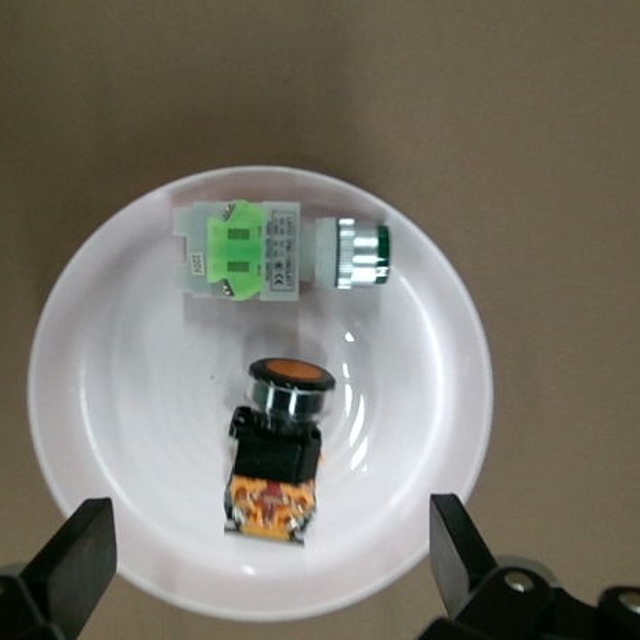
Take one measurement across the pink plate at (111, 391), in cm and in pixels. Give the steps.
Actual span ≈ 19.0 cm
Edge pixels: (105, 224), (417, 560)
Span in the image = √((417 - 105)² + (560 - 224)²) = 459 px
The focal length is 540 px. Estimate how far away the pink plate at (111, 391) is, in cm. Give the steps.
Depth = focal length · actual span / span in the image = 540 · 19.0 / 459 = 22.4 cm
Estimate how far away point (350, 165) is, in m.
0.226
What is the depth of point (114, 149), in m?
0.225
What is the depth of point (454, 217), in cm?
22.8
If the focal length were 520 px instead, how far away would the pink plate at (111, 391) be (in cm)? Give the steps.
Depth = focal length · actual span / span in the image = 520 · 19.0 / 459 = 21.5 cm
